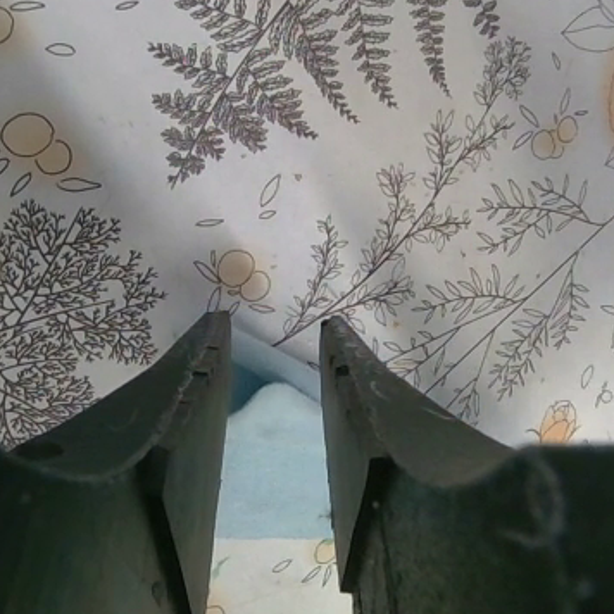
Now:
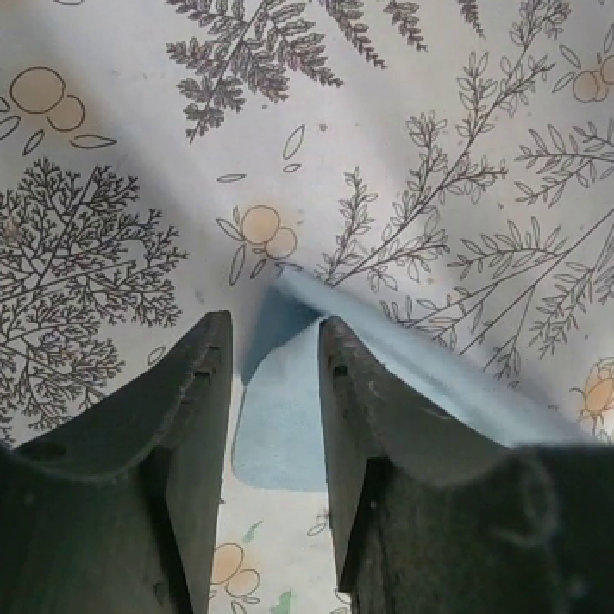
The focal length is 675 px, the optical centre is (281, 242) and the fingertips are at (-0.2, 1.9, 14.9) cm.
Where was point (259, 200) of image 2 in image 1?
[235, 245]
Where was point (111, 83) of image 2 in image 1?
[98, 130]
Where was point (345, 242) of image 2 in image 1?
[316, 286]
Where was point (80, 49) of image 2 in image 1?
[70, 96]
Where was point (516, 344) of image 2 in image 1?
[476, 386]
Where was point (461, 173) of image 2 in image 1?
[427, 222]
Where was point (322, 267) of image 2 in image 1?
[294, 309]
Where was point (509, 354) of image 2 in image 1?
[469, 396]
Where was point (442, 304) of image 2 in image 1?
[406, 347]
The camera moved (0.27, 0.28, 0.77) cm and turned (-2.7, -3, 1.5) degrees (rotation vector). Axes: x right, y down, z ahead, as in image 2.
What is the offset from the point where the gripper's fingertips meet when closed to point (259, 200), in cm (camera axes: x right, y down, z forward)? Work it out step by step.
Same point in image 1: (235, 245)
Lens distortion: small, but the shift is too small to rely on once the turn is undone
Estimated depth: about 16.7 cm
Right of the camera = (x - centre x) * depth / focal length = (259 - 281) * 16.7 / 675 = -0.5 cm
Down from the camera = (y - centre y) * depth / focal length = (200 - 242) * 16.7 / 675 = -1.0 cm
From the fingertips = (right, down, depth) - fingertips = (-0.5, -1.0, 16.7) - (-0.2, 1.9, 14.9) = (-0.3, -2.9, 1.8) cm
Between the fingers? no
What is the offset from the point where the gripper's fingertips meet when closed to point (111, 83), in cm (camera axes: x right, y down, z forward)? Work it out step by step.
Same point in image 1: (98, 130)
Lens distortion: small
With the camera's turn undone = (98, 130) rotated by (2.7, 3, -1.5) degrees = (131, 103)
Shift in x = 131 - 111 = 20 px
Pixels from centre = 131 - 281 = -150 px
Depth = (focal length * move right - pixels from centre * move ahead) / shift = (675 * 0.27 - (-150) * 0.77) / 20 = (182.25 - (-115.5)) / 20 = 297.75 / 20 = 14.9 cm
Right of the camera = (x - centre x) * depth / focal length = (111 - 281) * 14.9 / 675 = -3.8 cm
Down from the camera = (y - centre y) * depth / focal length = (83 - 242) * 14.9 / 675 = -3.5 cm
From the fingertips = (right, down, depth) - fingertips = (-3.8, -3.5, 14.9) - (-0.2, 1.9, 14.9) = (-3.6, -5.4, 0.0) cm
Between the fingers? no
